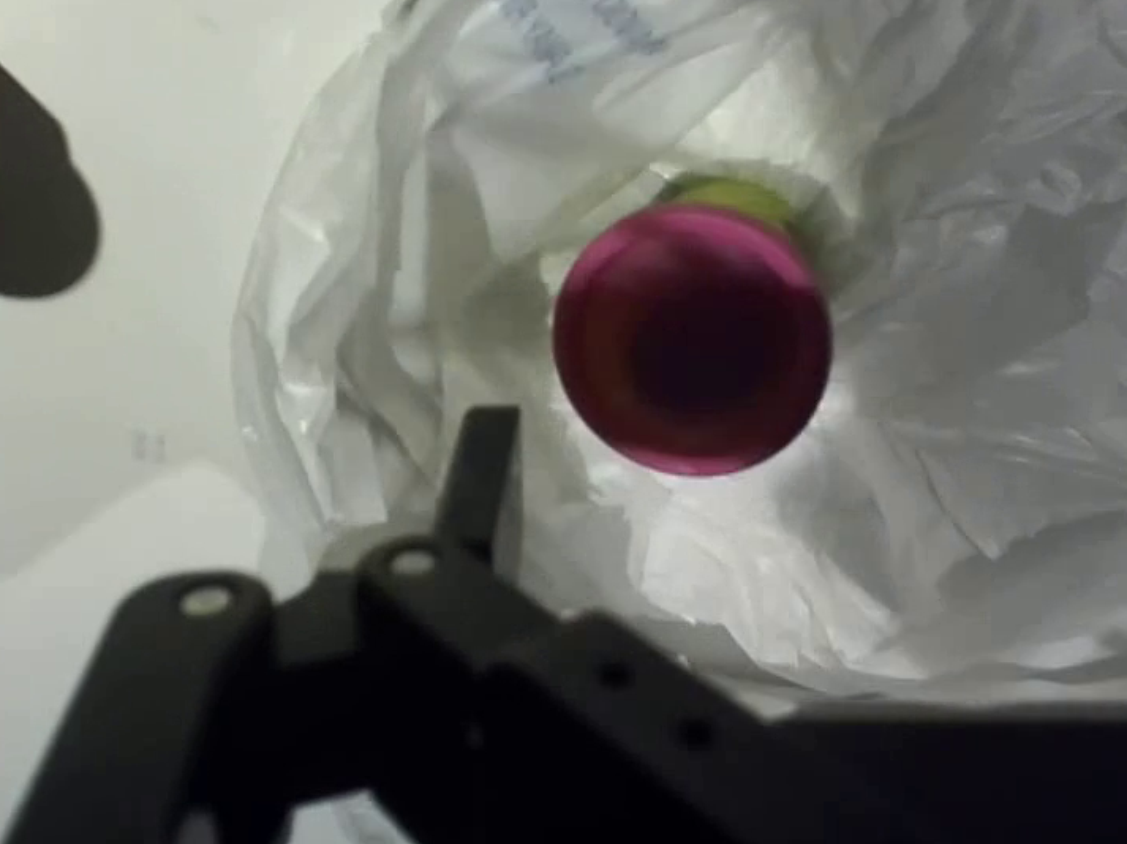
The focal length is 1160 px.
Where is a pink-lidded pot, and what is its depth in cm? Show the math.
Location: (689, 339)
Opposite edges: (645, 207), (740, 471)
Span in pixels = √((740 − 645)² + (471 − 207)²) = 281 px
Actual span ≈ 5.2 cm
Depth = focal length × actual span / span in pixels = 1160 × 5.2 / 281 = 21.5 cm
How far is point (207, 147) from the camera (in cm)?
25.7
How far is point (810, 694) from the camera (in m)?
0.30
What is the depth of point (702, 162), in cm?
23.0
